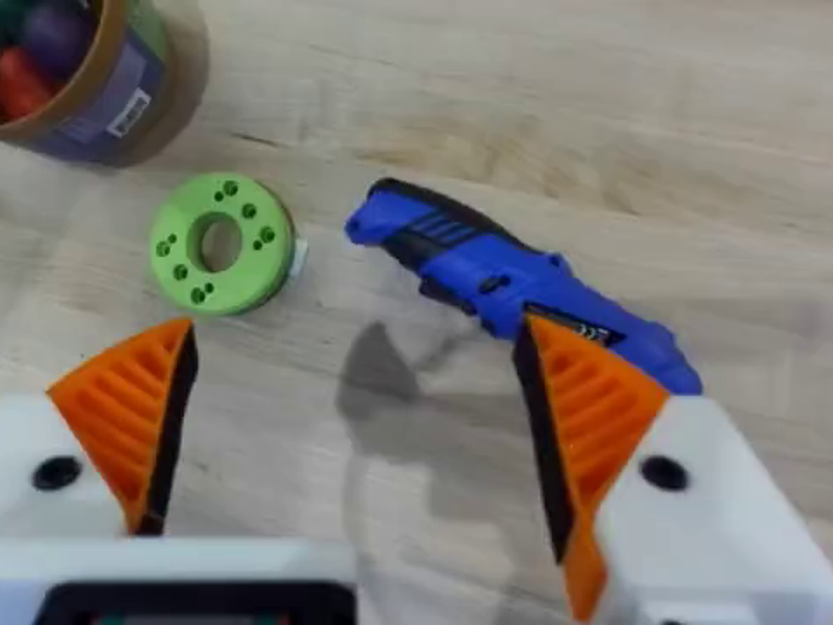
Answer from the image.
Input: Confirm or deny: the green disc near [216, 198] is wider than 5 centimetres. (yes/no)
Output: Yes.
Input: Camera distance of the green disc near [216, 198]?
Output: Roughly 39.7 centimetres.
